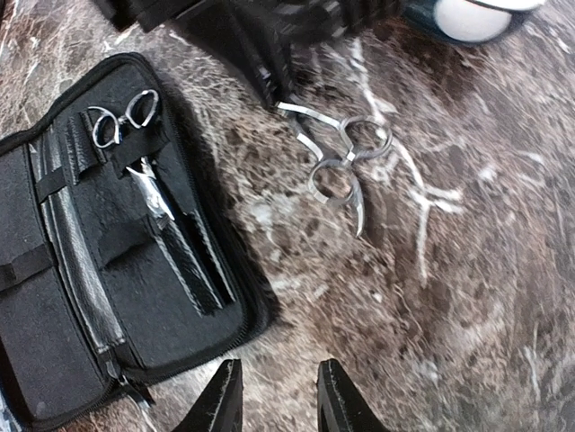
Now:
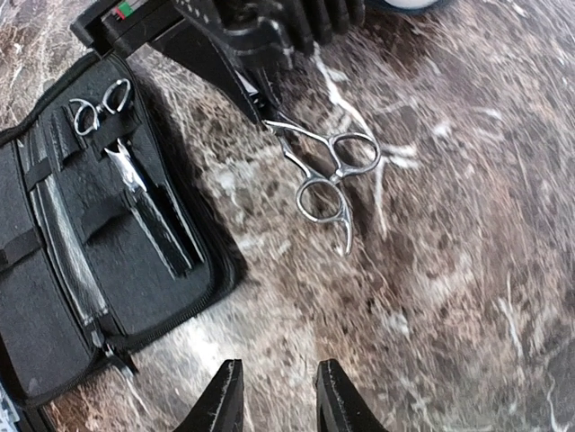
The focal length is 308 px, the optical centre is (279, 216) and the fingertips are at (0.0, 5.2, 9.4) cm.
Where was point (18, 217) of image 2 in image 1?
[28, 230]
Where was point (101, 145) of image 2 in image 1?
[122, 162]
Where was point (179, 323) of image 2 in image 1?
[203, 361]
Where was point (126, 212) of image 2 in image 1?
[149, 240]
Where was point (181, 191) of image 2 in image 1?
[211, 220]
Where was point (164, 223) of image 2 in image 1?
[193, 257]
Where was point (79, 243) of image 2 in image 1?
[95, 266]
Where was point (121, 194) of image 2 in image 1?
[144, 219]
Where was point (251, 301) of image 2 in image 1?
[281, 344]
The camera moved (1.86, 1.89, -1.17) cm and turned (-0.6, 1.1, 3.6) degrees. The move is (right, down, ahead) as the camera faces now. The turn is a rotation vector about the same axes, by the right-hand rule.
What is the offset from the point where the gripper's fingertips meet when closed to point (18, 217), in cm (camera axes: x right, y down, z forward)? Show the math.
In image 1: (28, 230)
Lens distortion: too large to triangulate
Depth by eye: about 18.0 cm
Right of the camera: about -20.3 cm
Down from the camera: about 0.0 cm
Offset = (right, down, depth) - fingertips = (-20.3, 0.0, 18.0) - (0.0, 5.2, 9.4) = (-20.3, -5.2, 8.6) cm
Between the fingers? no
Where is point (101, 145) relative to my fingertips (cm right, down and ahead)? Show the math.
In image 1: (122, 162)
Lens distortion: too large to triangulate
Depth by eye: about 17.9 cm
Right of the camera: about -11.9 cm
Down from the camera: about -4.8 cm
Offset = (right, down, depth) - fingertips = (-11.9, -4.8, 17.9) - (0.0, 5.2, 9.4) = (-11.9, -10.0, 8.5) cm
Between the fingers? no
